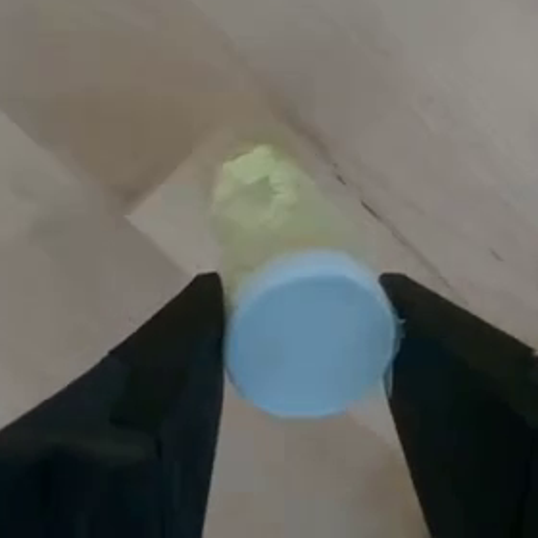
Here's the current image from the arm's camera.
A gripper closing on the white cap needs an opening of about 24 millimeters.
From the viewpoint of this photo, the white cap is 88 millimeters away.
